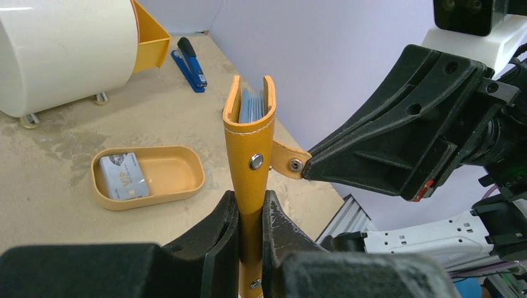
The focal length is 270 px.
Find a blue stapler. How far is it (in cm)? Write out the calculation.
Location: (183, 55)
Edges: (177, 42), (202, 92)
Apparent size = sqrt((202 - 177)^2 + (92 - 42)^2) = 56 px
Real size ≈ 14.7 cm
Depth = focal length * real size / apparent size = 270 * 14.7 / 56 = 70.9 cm
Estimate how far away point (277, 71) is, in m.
0.827
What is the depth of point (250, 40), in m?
0.850
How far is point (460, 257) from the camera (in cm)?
44.3
